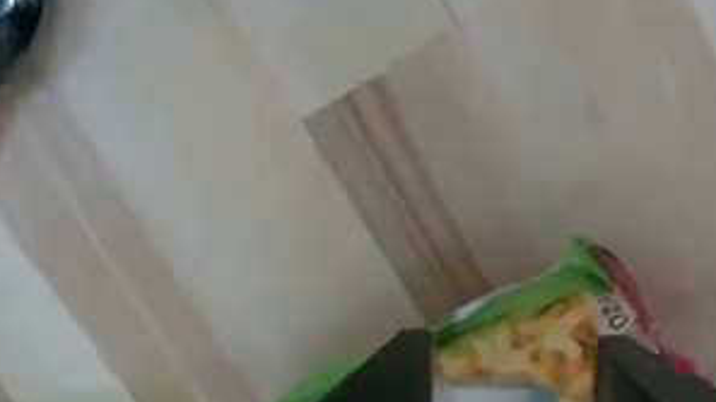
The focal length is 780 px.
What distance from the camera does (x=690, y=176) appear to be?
0.17 meters

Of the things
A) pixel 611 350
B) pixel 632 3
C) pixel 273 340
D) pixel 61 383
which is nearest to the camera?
pixel 611 350

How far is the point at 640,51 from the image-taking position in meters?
0.16

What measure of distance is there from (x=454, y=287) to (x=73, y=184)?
3.96 inches

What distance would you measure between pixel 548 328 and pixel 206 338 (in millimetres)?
101

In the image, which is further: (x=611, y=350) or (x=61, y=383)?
(x=61, y=383)

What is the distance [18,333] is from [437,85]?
140mm

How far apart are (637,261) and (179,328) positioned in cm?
12.0

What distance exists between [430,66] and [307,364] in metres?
0.09

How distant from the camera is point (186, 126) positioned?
195 millimetres

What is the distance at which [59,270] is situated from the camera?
21.9cm

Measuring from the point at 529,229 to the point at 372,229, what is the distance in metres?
0.04

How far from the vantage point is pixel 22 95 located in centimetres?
20.4

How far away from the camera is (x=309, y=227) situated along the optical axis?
0.19m

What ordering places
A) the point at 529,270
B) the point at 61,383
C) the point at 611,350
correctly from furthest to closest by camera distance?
the point at 61,383
the point at 529,270
the point at 611,350

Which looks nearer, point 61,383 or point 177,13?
point 177,13

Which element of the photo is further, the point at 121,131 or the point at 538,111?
the point at 121,131

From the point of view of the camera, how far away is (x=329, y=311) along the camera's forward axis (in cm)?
20.0

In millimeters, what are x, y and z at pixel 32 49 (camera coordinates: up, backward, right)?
(36, -199, -77)

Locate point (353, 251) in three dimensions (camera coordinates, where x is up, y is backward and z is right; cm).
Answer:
(-1.2, -19.3, -0.1)

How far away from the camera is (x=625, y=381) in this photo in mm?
83

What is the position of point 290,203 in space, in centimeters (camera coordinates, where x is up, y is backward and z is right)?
(-0.1, -19.4, -1.6)

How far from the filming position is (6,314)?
0.23 meters
